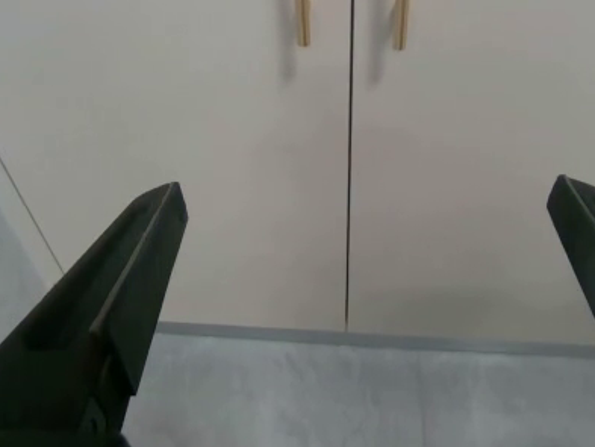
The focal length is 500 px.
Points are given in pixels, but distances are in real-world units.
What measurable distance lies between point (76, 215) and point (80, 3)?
26.2 cm

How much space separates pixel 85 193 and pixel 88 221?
0.048 metres

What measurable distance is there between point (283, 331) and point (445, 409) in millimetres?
279

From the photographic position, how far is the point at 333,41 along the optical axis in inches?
16.34

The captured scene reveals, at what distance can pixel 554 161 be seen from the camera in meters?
0.471

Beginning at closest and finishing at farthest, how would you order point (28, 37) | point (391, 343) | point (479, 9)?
point (479, 9), point (28, 37), point (391, 343)

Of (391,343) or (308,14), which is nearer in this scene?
(308,14)

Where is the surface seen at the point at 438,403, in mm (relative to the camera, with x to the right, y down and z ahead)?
(213, 272, 738)

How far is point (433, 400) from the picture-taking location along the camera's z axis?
74.0cm

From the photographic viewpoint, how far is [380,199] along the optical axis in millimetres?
527

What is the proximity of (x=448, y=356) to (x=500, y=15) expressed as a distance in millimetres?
567

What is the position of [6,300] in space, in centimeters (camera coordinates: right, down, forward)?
(-37.4, 9.9, 66.2)

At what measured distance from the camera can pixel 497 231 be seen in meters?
0.541

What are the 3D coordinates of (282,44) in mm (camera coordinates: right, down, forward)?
(-13, -153, 423)

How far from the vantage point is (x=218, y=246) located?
607mm

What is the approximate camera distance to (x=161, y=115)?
0.487 meters

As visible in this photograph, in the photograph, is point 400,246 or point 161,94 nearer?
point 161,94

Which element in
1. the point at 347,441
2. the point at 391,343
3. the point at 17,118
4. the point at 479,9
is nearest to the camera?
the point at 479,9

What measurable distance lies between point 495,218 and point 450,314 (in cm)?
17.6

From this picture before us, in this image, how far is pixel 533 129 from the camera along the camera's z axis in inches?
17.71

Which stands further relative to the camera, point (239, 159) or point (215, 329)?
point (215, 329)

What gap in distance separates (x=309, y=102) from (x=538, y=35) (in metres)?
0.203

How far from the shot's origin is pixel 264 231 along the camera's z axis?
1.900 ft
